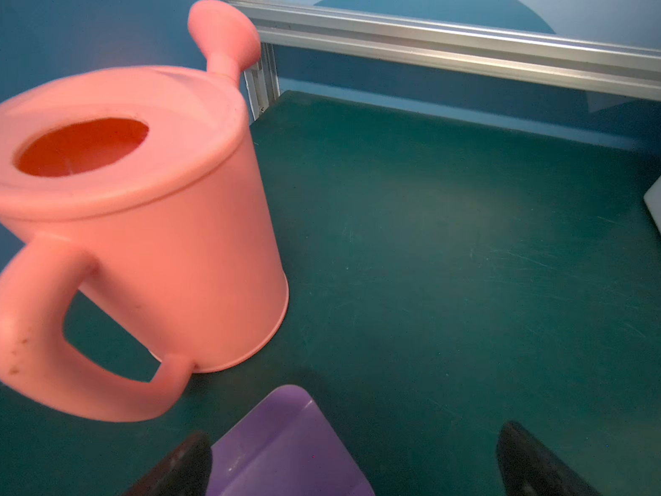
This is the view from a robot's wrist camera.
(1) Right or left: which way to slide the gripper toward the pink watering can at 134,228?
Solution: left
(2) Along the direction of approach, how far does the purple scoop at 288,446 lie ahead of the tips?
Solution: 2.2 cm
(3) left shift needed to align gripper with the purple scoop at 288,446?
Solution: yep
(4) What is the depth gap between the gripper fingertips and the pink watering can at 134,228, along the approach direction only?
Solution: 2.4 cm
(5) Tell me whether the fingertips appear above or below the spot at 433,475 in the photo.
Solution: above
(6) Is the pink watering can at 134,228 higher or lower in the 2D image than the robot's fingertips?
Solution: higher
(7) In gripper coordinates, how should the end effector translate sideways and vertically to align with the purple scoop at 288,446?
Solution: left: 2.7 cm and down: 3.7 cm
